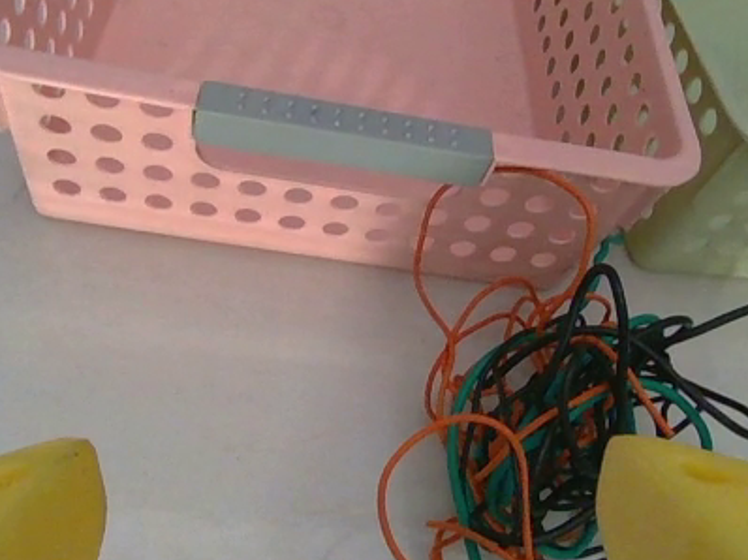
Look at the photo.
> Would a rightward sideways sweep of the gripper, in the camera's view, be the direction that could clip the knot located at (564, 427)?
yes
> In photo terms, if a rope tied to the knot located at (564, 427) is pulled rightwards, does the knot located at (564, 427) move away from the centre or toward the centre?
away from the centre
